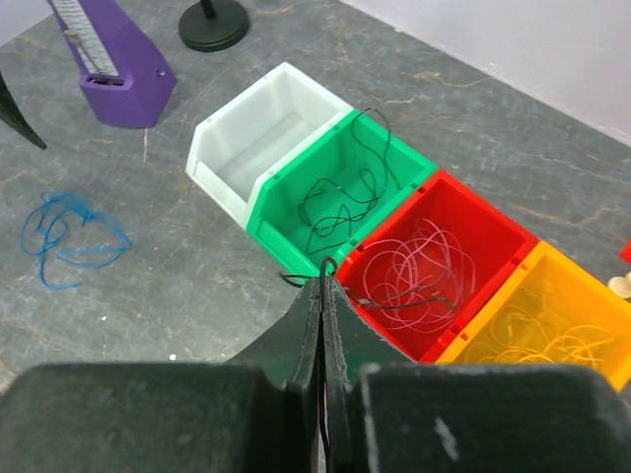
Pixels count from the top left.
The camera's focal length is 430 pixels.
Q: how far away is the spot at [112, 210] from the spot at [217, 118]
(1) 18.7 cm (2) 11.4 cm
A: 1
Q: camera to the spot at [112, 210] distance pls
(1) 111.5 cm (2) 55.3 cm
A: 2
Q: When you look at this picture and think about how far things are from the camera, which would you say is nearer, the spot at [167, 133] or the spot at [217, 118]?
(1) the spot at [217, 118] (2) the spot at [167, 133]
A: 1
